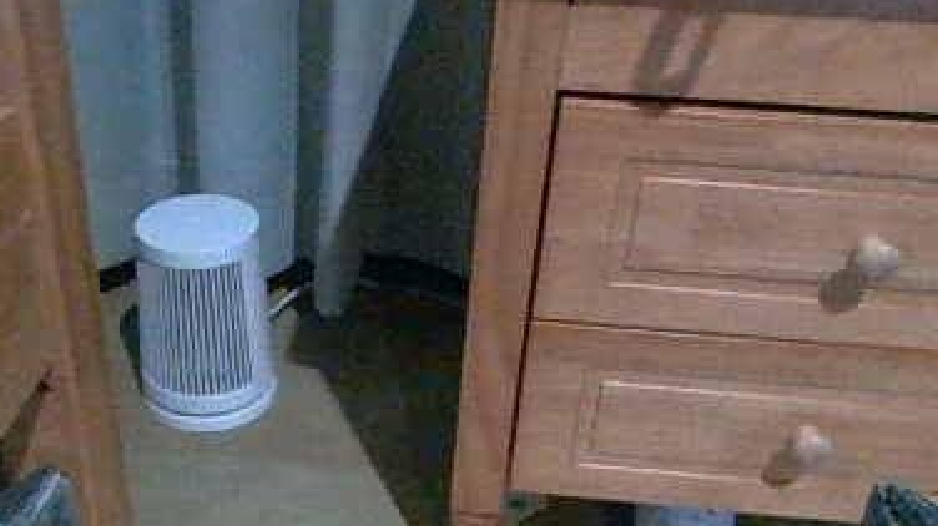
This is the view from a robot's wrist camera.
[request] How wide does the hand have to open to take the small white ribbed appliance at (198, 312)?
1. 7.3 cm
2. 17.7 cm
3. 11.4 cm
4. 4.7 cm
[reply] 3. 11.4 cm
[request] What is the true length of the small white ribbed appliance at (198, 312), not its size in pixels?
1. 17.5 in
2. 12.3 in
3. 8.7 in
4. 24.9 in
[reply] 3. 8.7 in
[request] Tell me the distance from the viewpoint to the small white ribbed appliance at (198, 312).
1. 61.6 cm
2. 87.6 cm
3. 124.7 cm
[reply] 2. 87.6 cm
